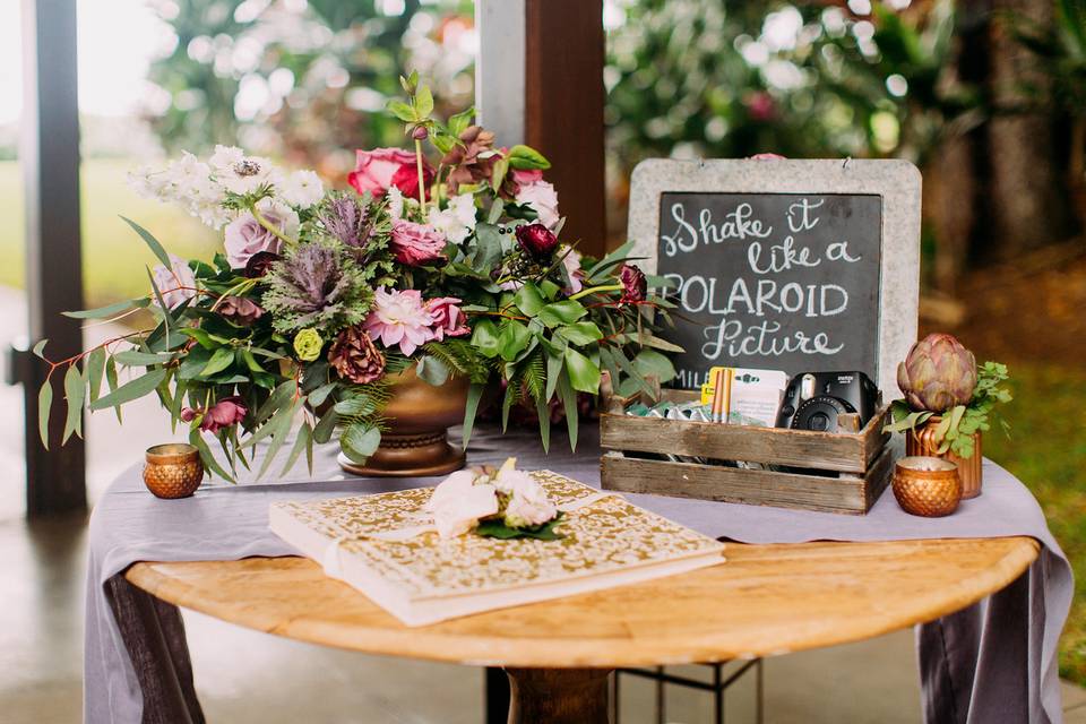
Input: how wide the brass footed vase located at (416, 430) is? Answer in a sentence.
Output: My estimate is 0.15 m.
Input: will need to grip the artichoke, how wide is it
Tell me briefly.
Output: About 0.09 m across.
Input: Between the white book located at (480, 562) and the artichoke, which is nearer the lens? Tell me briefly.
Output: Going with the white book.
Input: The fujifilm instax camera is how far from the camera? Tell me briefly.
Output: Roughly 1.96 m from the viewpoint.
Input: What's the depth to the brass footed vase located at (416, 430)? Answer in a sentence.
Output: The camera is 2.05 m from the brass footed vase located at (416, 430).
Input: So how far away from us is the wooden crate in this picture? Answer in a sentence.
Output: It's roughly 1.91 m from the lens.
